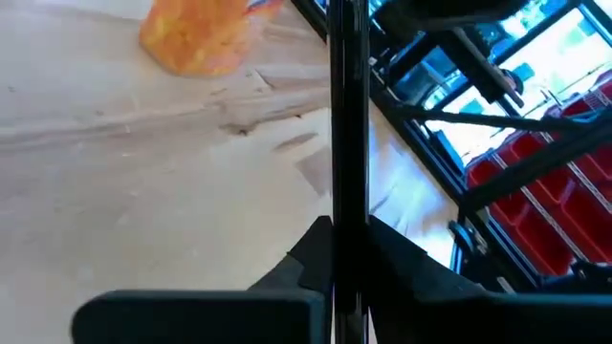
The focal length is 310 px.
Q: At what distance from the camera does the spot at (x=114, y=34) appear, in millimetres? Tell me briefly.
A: In this image, the depth of the spot at (x=114, y=34) is roughly 252 mm.
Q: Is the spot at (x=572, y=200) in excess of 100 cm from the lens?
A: yes
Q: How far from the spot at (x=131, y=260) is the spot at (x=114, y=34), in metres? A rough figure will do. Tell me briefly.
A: The spot at (x=131, y=260) lies at a distance from the spot at (x=114, y=34) of about 0.19 m.
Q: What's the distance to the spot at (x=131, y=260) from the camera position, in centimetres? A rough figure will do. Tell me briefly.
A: The spot at (x=131, y=260) is at a depth of 17 cm.
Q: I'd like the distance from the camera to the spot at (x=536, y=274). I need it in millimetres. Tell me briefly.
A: In this image, the depth of the spot at (x=536, y=274) is roughly 621 mm.
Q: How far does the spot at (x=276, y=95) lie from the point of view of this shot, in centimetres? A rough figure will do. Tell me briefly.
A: Looking through the camera, the spot at (x=276, y=95) is about 38 cm away.
